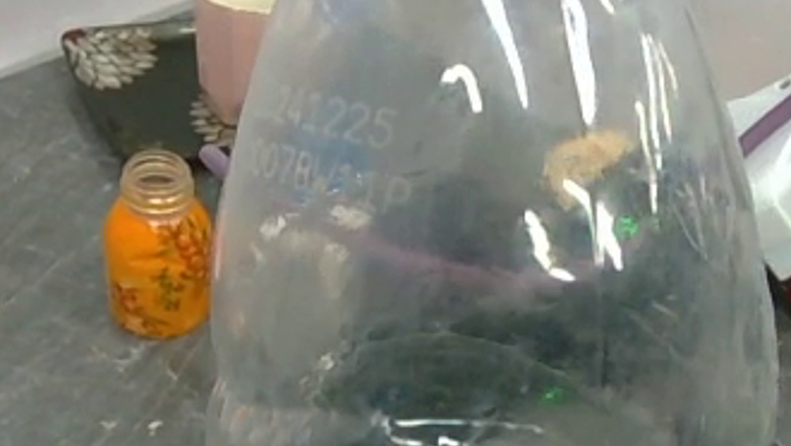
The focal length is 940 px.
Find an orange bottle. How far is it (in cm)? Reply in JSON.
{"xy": [157, 238], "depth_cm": 55.0}
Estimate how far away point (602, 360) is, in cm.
7.4
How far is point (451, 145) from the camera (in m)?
0.072
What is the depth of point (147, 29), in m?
0.817
